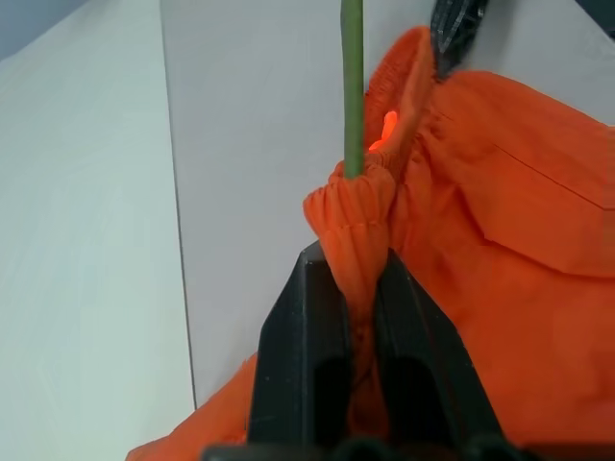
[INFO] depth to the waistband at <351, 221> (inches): 2.7
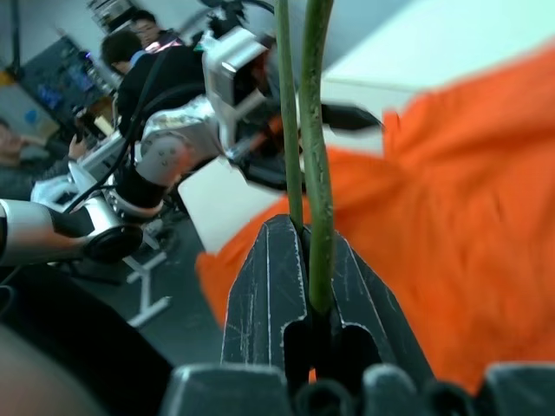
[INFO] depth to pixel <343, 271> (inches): 2.7
